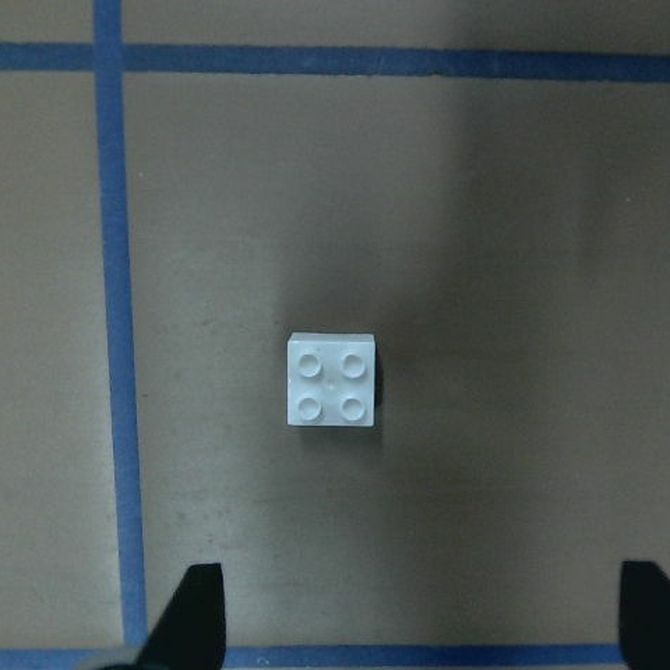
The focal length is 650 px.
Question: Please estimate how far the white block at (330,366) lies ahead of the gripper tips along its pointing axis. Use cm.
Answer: 7.8 cm

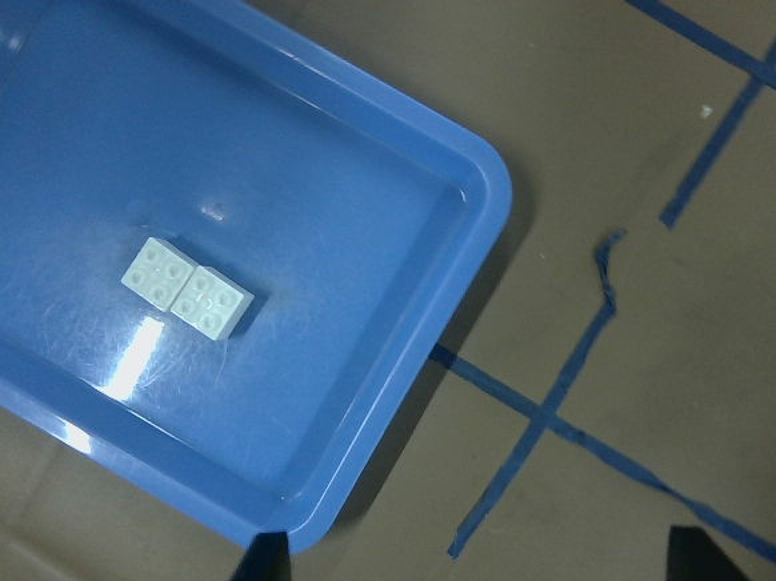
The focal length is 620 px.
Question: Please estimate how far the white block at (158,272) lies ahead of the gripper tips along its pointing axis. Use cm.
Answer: 20.6 cm

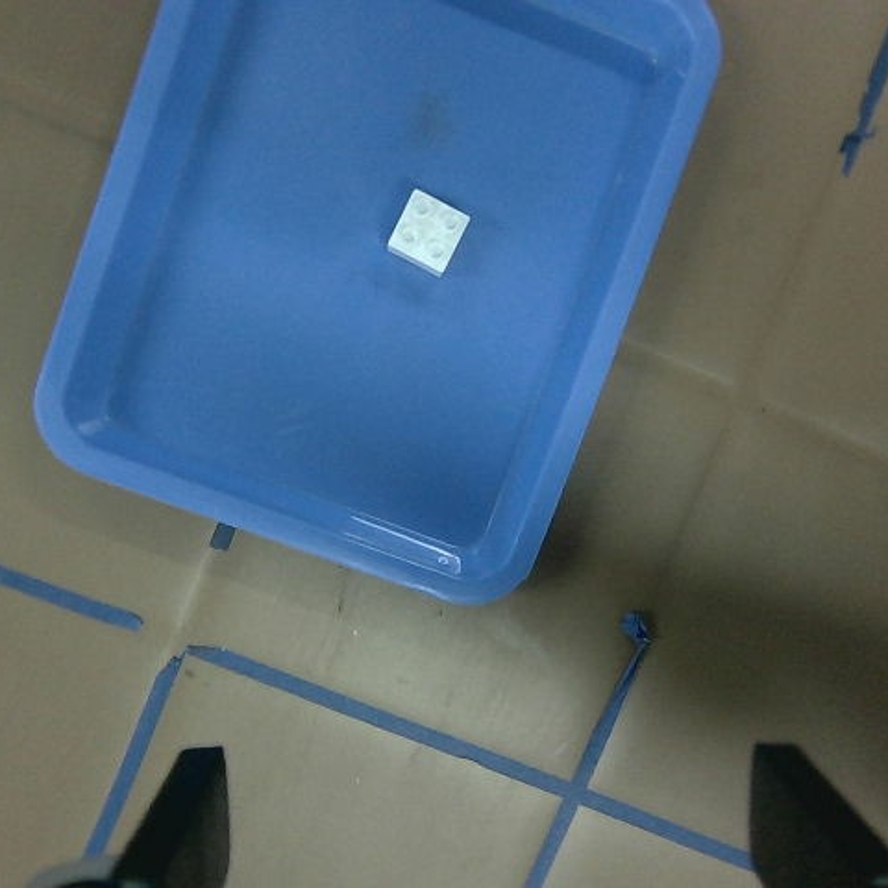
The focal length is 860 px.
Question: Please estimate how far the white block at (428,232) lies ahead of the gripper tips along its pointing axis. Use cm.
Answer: 28.8 cm

